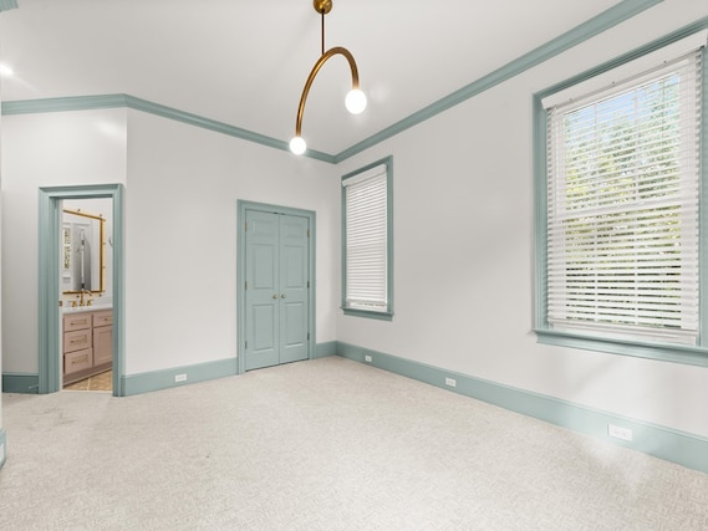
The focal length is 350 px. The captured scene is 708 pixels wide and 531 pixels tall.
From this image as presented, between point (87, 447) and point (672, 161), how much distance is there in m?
4.40

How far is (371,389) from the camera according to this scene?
369 centimetres

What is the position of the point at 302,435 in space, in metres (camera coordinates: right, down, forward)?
(-0.39, 1.29, 2.66)

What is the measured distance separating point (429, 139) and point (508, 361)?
7.97 ft

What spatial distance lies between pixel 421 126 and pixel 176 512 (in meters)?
3.96

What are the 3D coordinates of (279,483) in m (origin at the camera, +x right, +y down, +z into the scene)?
(-0.44, 1.27, 2.06)

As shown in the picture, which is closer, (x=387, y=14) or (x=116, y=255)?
(x=387, y=14)

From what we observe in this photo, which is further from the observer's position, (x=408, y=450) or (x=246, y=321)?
(x=246, y=321)

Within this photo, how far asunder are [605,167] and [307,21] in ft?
7.93

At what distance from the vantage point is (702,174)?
2097mm

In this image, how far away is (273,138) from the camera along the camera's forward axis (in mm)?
4639

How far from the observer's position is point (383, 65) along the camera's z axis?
3113 millimetres

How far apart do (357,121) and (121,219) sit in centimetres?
280

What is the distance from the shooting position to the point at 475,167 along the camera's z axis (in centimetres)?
339

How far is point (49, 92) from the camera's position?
3.51 m

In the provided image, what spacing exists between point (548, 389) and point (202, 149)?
14.1 ft

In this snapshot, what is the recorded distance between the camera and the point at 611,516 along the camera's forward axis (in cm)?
174

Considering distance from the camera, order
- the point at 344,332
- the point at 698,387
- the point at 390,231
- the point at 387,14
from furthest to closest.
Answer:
1. the point at 344,332
2. the point at 390,231
3. the point at 387,14
4. the point at 698,387

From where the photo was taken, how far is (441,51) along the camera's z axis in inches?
115

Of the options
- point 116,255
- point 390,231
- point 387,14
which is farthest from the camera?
point 390,231

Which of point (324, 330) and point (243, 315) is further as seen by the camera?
point (324, 330)

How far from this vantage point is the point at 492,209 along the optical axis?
3235 mm

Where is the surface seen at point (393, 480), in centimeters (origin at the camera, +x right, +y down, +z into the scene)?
(23, 127, 207)
